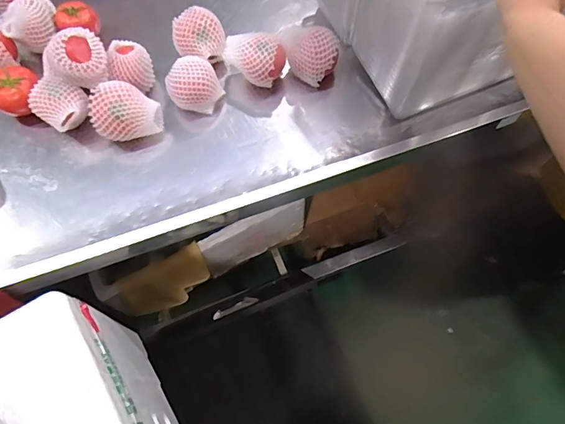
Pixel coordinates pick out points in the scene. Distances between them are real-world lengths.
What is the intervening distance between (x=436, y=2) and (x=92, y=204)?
54.5 cm

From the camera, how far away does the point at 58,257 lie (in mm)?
582

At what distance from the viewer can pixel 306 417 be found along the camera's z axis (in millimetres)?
1138

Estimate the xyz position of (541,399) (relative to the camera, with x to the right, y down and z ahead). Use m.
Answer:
(0.737, 0.533, 1.177)

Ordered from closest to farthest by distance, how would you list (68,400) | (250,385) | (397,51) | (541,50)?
(541,50), (68,400), (397,51), (250,385)

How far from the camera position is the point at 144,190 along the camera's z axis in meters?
0.631

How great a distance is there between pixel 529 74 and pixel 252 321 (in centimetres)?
92.9

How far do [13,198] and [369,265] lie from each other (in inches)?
39.40

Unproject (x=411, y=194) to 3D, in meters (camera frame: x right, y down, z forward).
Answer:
(0.383, -0.051, 1.233)

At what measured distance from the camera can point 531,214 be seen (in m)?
1.277

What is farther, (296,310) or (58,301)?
(296,310)

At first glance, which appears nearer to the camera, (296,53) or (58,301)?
(58,301)

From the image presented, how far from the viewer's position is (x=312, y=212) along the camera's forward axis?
1.192m

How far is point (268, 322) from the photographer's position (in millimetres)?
1170

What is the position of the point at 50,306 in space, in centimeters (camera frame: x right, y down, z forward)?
(-27.2, 11.0, 48.6)

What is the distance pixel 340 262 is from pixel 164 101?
0.657m

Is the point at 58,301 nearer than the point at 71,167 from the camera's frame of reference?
Yes

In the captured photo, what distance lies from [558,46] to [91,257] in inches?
23.42

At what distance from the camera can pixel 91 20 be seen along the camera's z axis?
0.741 metres

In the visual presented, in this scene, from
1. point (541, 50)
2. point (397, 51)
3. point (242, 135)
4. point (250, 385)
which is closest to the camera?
point (541, 50)

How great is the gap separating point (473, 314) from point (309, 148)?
3.077 feet

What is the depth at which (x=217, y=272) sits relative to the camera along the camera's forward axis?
1120 millimetres

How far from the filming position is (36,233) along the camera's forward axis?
0.601 metres
